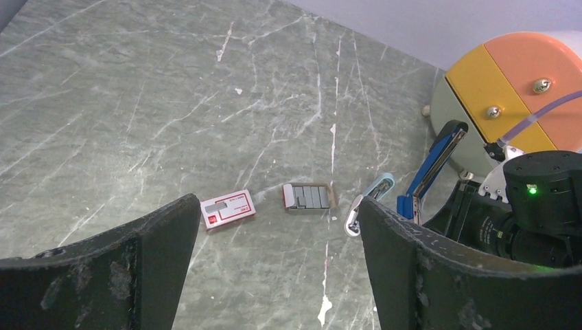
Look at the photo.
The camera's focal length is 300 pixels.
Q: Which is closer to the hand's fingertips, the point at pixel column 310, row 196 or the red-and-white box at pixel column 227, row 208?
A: The red-and-white box.
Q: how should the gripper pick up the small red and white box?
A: close the fingers gently on two opposite sides so the box doesn't get crushed.
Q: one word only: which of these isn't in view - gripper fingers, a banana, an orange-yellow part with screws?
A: banana
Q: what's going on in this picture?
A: two dark gripper fingers are over a grey marble-patterned surface with a couple of small boxy items, a teal and white object, a long blue and black object, and some equipment on the right.
